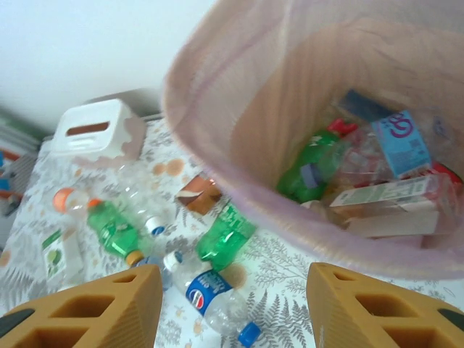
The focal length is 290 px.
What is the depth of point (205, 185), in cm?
46.9
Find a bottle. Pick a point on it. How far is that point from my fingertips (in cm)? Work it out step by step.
Where the fingertips would meet: at (234, 277), depth ~ 9.4 cm
Bottle: at (212, 295), depth ~ 39.8 cm
Forward = object depth - fingertip depth = 39.8 - 9.4 = 30.4 cm
Right of the fingertips ~ -3.0 cm
Down from the fingertips ~ 13.6 cm
Total distance = sqrt(forward**2 + right**2 + down**2) = sqrt(30.4**2 + (-3.0)**2 + 13.6**2) = 33.4 cm
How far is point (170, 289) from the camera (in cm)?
48.9
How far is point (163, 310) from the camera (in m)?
0.480
